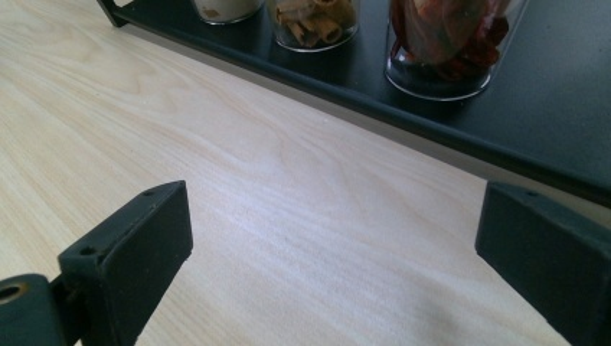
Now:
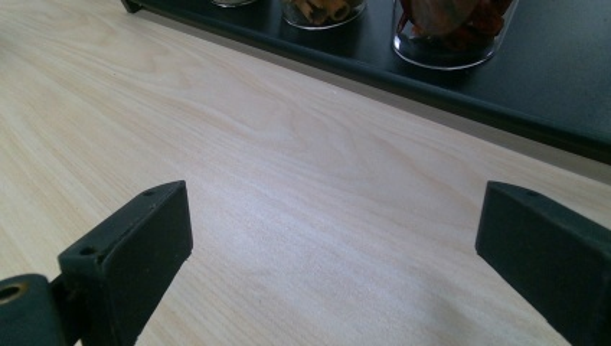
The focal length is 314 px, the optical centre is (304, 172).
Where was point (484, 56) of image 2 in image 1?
[479, 88]
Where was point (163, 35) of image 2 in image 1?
[150, 52]
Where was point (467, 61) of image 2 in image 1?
[461, 92]
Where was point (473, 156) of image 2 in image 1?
[468, 195]
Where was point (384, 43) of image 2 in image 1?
[376, 70]
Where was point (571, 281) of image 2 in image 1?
on the gripper
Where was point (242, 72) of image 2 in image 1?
[231, 96]
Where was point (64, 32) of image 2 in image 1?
[46, 46]
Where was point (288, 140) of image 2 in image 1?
[277, 173]
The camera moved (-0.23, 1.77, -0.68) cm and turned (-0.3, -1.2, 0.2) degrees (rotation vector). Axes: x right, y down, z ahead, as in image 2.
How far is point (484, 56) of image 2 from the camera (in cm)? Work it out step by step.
Same point in image 1: (479, 88)
Lens distortion: small
With the camera's turn undone = (479, 88) rotated by (0.3, 1.2, -0.2) degrees = (488, 85)
Shift in y = 85 - 56 = 29 px
Pixels from centre = 85 - 172 = -87 px
Depth = (focal length * move down - pixels from centre * move ahead) / shift = (314 * 1.77 - (-87) * (-0.68)) / 29 = (555.78 - 59.16) / 29 = 496.62 / 29 = 17.1 cm
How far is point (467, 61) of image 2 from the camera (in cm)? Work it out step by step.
Same point in image 1: (461, 92)
Lens distortion: small
With the camera's turn undone = (461, 92) rotated by (0.3, 1.2, -0.2) degrees = (469, 89)
Shift in y = 89 - 61 = 28 px
Pixels from centre = 89 - 172 = -83 px
Depth = (focal length * move down - pixels from centre * move ahead) / shift = (314 * 1.77 - (-83) * (-0.68)) / 28 = (555.78 - 56.44) / 28 = 499.34 / 28 = 17.8 cm
